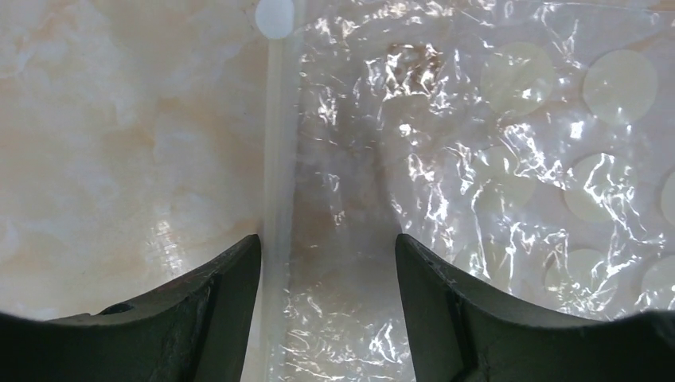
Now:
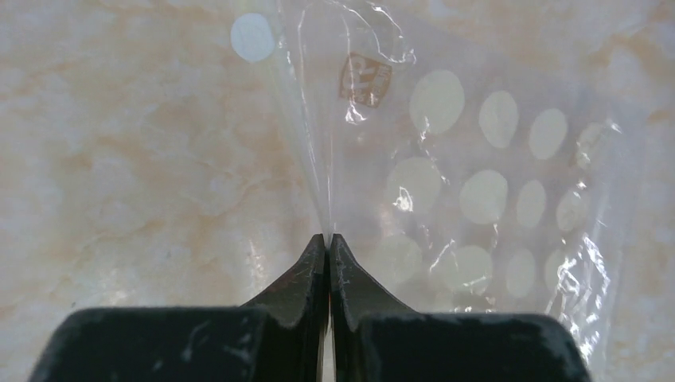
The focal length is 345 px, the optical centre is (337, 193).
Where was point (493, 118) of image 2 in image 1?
out of view
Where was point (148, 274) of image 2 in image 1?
hidden
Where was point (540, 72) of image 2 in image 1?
out of view
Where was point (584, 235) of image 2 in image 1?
out of view
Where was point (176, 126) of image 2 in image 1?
[271, 74]
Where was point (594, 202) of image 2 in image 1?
out of view
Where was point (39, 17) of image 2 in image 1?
out of view
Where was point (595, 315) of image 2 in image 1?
out of view
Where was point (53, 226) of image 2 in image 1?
[110, 229]
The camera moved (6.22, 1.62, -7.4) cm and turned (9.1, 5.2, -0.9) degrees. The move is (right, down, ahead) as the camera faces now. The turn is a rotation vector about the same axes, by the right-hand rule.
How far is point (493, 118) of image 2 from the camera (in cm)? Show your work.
Same point in image 1: out of view, so can't triangulate
Depth by eye ≈ 23.2 cm
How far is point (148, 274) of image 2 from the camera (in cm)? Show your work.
Same point in image 1: hidden, so can't triangulate
Depth by eye ≈ 21.4 cm
